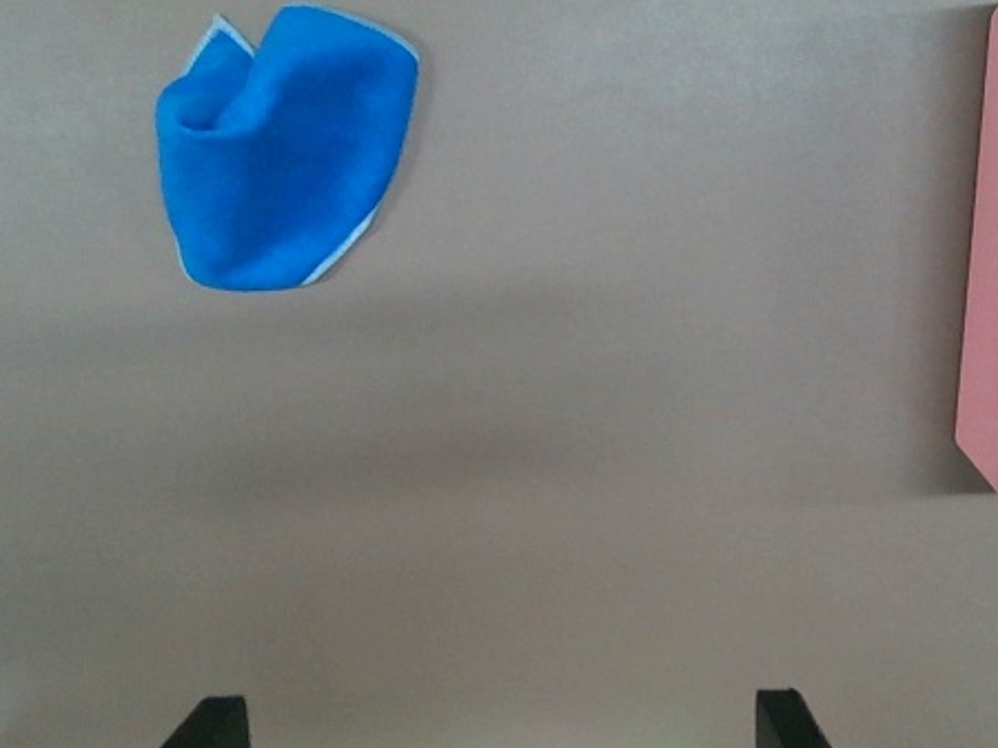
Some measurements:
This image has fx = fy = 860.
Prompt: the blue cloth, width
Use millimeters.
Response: 144

